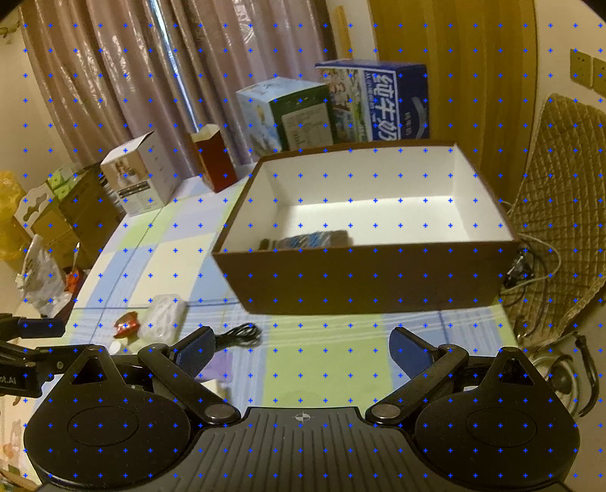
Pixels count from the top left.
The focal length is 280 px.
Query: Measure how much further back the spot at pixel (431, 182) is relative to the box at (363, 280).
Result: 15.2 centimeters
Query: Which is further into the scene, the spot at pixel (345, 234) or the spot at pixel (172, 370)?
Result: The spot at pixel (345, 234)
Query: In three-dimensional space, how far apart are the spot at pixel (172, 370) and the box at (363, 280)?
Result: 25.3 centimeters
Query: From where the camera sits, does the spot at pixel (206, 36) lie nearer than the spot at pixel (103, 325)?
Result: Nope
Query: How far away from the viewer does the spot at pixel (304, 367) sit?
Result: 32.0 centimeters
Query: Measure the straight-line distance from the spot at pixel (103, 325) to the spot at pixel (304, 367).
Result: 39.8 centimeters
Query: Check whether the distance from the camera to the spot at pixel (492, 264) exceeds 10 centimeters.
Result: Yep
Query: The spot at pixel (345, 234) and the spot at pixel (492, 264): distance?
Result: 22.7 centimeters
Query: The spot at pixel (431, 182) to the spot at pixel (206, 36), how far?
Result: 132.6 centimeters
